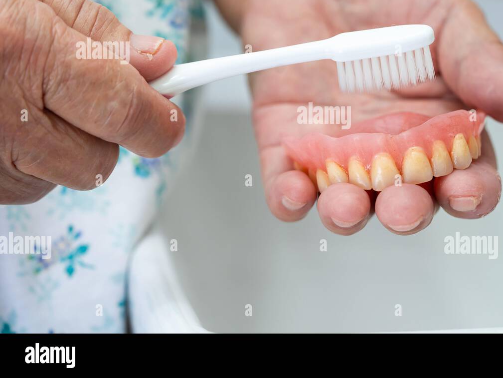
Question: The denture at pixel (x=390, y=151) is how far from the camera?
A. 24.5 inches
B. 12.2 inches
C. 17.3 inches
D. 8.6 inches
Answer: B

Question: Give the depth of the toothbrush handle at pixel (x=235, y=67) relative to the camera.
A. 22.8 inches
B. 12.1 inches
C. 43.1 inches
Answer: B

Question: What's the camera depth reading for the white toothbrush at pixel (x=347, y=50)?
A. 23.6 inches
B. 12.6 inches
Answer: B

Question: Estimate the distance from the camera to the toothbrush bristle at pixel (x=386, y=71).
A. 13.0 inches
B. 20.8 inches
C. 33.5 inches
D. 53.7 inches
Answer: A

